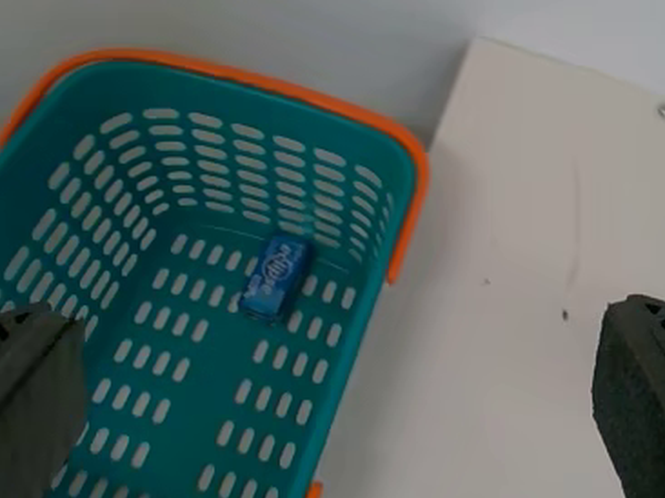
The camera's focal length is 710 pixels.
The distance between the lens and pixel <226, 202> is 64.1 centimetres.
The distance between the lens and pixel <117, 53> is 51.3 centimetres.
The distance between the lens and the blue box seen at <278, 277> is 62.3 centimetres.
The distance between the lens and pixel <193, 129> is 57.1 centimetres.
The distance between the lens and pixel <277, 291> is 61.5 centimetres.
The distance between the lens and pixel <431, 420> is 44.4 centimetres.
